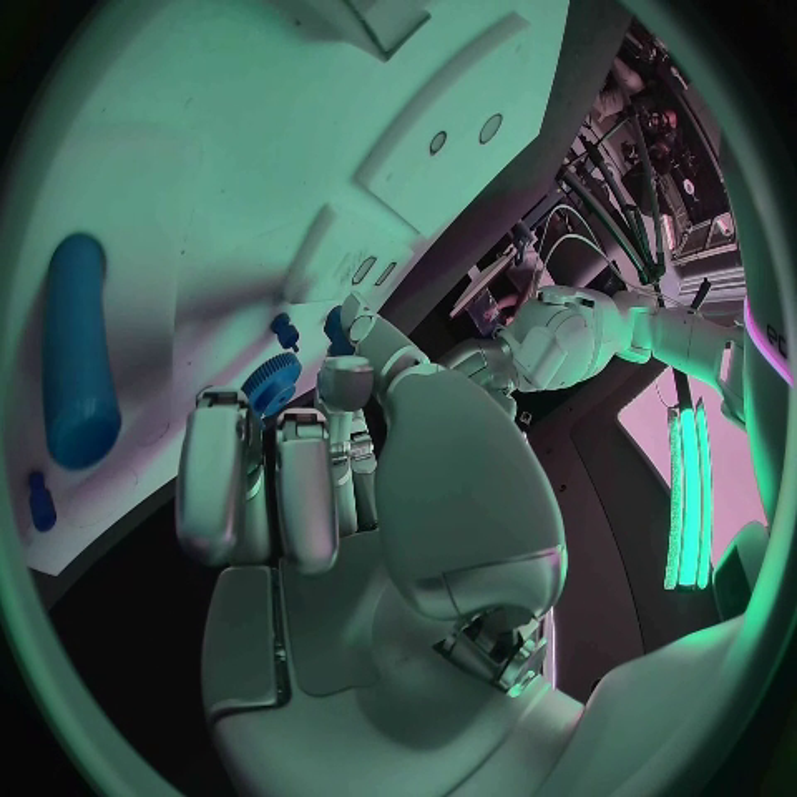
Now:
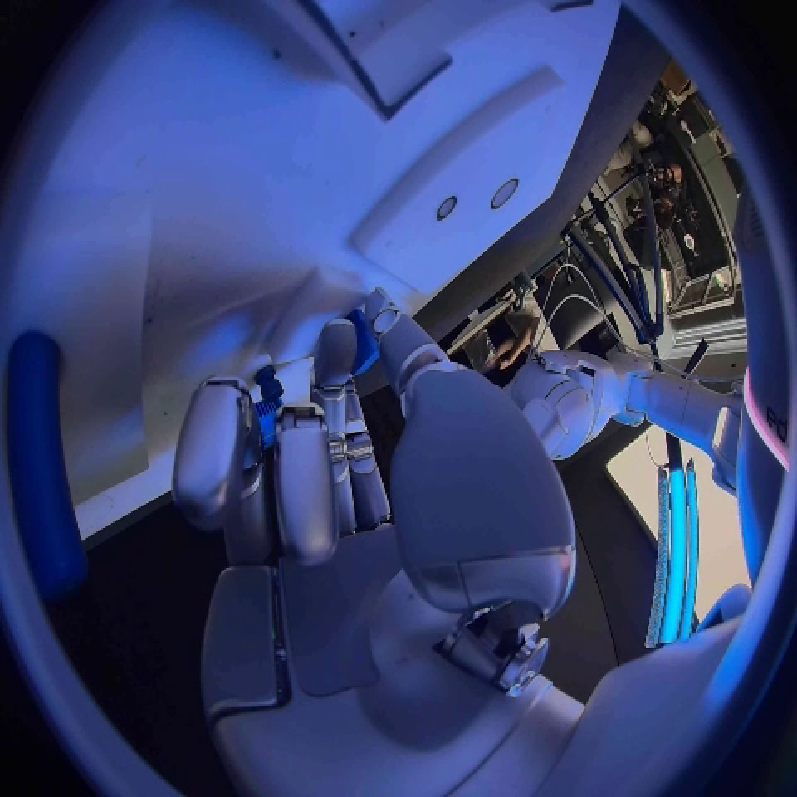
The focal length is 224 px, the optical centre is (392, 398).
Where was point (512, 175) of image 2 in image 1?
[495, 110]
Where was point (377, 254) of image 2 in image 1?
[380, 189]
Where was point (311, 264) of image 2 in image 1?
[322, 201]
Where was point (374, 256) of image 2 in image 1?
[377, 190]
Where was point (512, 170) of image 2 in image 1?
[495, 106]
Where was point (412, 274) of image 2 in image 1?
[412, 212]
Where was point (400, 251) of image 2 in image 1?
[400, 186]
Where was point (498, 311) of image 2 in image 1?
[499, 267]
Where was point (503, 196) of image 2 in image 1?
[490, 131]
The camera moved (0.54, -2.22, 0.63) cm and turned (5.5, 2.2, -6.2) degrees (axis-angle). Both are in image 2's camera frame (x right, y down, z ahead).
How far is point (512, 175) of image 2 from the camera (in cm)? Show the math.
In image 1: (495, 110)
Lens distortion: too large to triangulate
Depth ≈ 9.1 cm
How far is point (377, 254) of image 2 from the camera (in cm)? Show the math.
In image 1: (380, 189)
Lens distortion: too large to triangulate
Depth ≈ 9.4 cm
